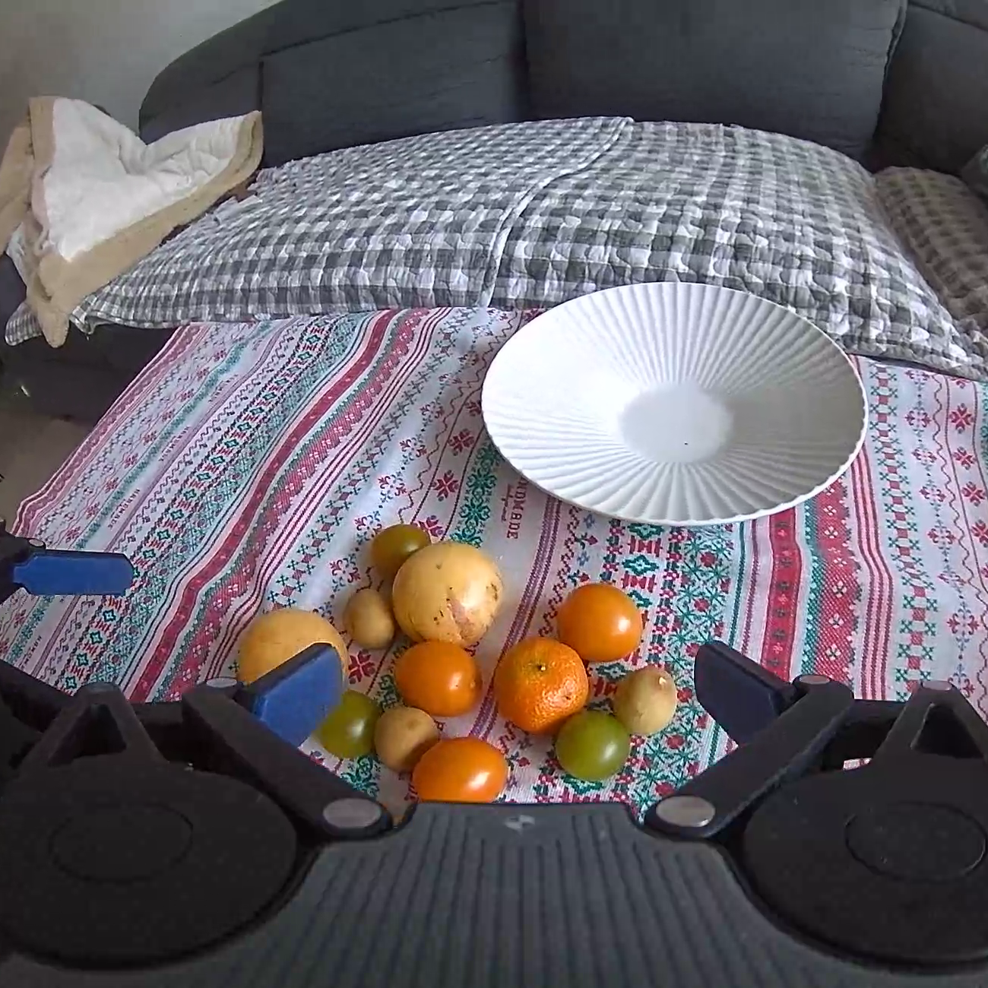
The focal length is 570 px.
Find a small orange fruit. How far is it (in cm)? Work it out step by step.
Pixel: (541, 684)
Edges: (500, 712), (577, 655)
Size in the image = √((577 - 500)² + (712 - 655)²) = 96 px
Physical size ≈ 3.8 cm
Depth = focal length · physical size / size in the image = 570 · 3.8 / 96 = 22.6 cm
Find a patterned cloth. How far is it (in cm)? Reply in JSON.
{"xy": [245, 471], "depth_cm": 36.4}
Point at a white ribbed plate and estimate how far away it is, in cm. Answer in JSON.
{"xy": [663, 403], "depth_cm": 33.3}
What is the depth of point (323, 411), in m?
0.382
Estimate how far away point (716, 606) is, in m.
0.244
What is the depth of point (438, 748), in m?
0.202
